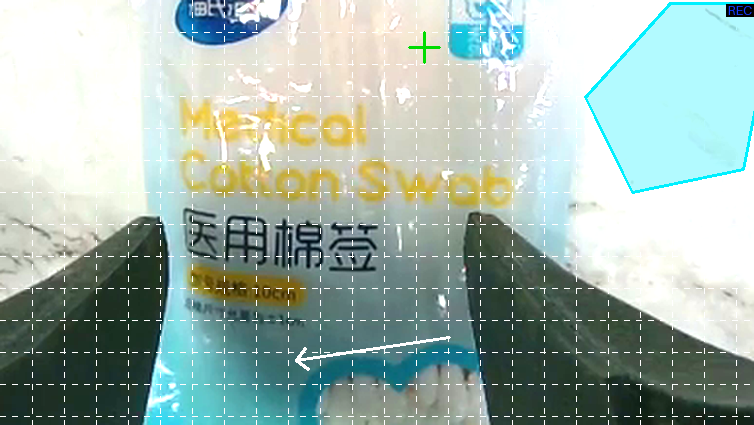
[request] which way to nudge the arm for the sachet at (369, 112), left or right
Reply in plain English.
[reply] To reach the sachet at (369, 112), the hand has to go right.
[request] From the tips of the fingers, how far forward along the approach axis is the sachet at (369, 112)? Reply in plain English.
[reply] To be level with the sachet at (369, 112), the gripper must still advance 2.2 cm.
